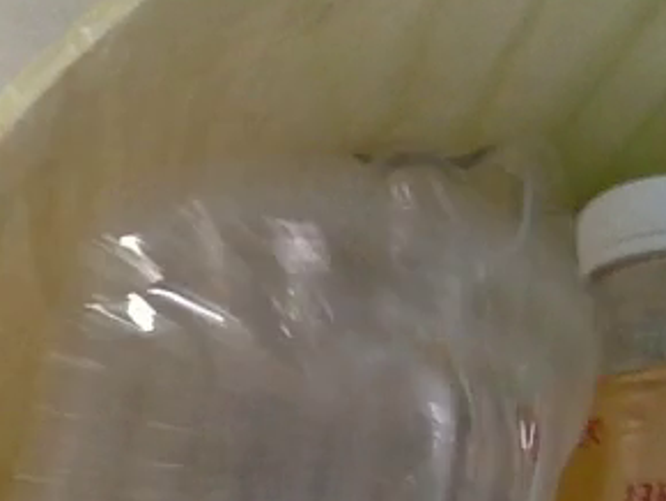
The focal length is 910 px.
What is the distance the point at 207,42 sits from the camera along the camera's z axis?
0.519 ft

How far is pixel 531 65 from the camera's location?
19.4 centimetres

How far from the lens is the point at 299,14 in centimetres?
16.5

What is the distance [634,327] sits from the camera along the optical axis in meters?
0.169

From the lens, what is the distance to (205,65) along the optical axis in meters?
0.161

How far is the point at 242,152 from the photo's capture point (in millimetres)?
181

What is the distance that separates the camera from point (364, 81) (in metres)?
0.185

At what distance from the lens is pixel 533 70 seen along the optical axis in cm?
19.5

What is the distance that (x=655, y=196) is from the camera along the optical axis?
187 millimetres
